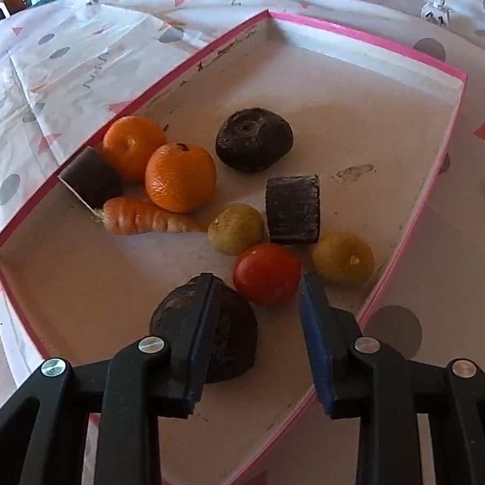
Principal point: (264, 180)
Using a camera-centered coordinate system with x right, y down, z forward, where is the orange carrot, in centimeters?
(-7.1, 1.2, 16.9)
